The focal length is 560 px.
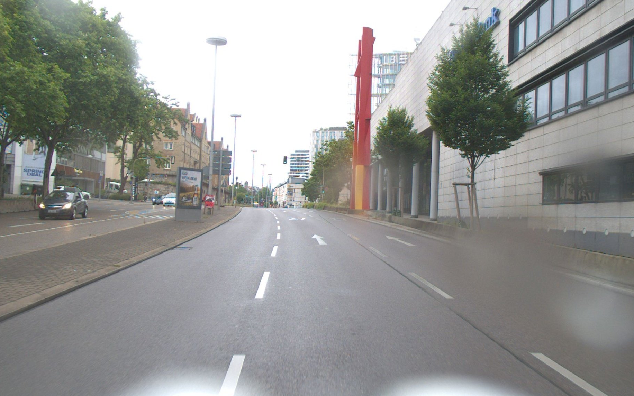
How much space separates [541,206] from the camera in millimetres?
24817

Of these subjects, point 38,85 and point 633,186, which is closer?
point 633,186

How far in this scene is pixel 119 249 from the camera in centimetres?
1407

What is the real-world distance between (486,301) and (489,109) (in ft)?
51.8

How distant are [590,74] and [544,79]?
144 inches

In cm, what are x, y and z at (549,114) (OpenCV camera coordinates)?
(1042, -355, 2478)

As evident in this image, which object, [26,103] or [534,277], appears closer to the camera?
[534,277]

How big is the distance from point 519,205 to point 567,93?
241 inches

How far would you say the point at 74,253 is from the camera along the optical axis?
12.6 m

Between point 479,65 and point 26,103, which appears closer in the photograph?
point 479,65

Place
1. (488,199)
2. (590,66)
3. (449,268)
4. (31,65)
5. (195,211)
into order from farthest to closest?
(31,65) > (488,199) > (195,211) > (590,66) > (449,268)

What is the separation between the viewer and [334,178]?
78.5 metres

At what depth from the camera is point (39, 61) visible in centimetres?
3756

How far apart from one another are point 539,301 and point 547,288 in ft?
4.45

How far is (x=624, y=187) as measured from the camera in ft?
65.1

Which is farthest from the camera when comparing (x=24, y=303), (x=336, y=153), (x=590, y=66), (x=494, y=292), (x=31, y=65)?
(x=336, y=153)

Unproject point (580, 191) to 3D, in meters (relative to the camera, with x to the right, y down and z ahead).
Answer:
(12.71, -0.29, 26.71)

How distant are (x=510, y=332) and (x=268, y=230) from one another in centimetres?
1970

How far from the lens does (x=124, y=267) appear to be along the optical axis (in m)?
11.4

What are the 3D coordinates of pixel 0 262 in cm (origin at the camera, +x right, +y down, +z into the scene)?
(-585, 113, 1046)

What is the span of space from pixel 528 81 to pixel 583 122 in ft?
20.7

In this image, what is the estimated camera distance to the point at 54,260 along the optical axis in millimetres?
11314

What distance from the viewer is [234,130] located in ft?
249
